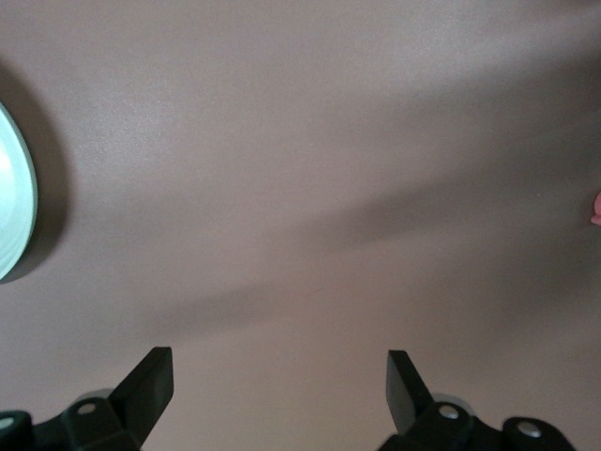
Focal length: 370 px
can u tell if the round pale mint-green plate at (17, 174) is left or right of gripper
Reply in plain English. In this image, the round pale mint-green plate at (17, 174) sits on the gripper's left.
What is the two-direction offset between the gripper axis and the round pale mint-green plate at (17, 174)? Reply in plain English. The in-plane displacement from the gripper axis to the round pale mint-green plate at (17, 174) amounts to 19.9 cm to the left and 9.3 cm up.
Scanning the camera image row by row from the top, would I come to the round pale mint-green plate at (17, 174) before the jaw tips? Yes.
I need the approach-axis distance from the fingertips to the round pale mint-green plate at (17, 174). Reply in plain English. Ignoring sideways offset, the round pale mint-green plate at (17, 174) is ahead of the fingertips along the approach axis by 10.7 cm.
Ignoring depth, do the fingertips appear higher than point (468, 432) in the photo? Yes.
